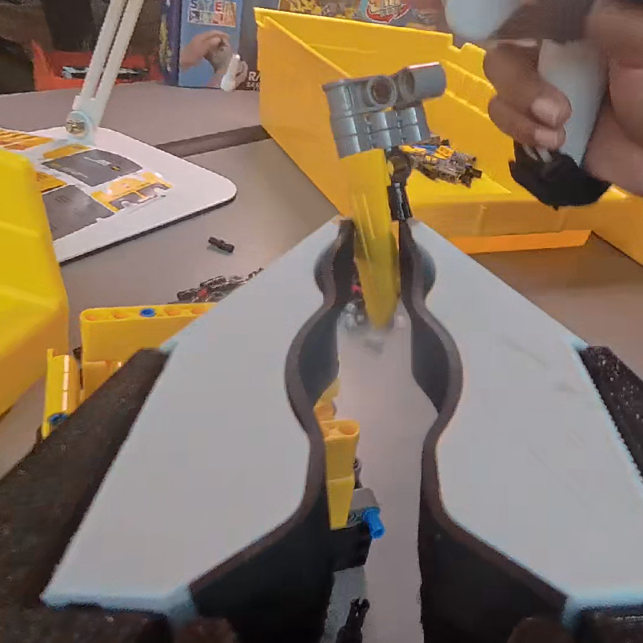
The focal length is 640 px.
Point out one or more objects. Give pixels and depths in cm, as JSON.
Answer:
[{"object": "yellow beam", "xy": [372, 239], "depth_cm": 13.6}, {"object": "grey connector", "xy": [381, 109], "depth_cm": 13.5}]

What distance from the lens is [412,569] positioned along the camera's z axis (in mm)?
234

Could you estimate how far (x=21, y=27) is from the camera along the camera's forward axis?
2.606m

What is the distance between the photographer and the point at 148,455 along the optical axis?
8.2cm

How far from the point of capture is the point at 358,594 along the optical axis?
0.734ft

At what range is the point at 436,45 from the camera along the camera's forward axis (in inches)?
25.17

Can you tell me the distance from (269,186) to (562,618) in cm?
46.5

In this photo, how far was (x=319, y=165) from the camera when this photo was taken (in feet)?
1.625

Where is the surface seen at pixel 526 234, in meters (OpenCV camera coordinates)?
(0.156, -0.066, 0.462)

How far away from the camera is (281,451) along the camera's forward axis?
0.266ft

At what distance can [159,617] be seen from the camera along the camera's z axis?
0.066 m

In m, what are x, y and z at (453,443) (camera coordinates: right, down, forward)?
(0.017, 0.015, 0.080)
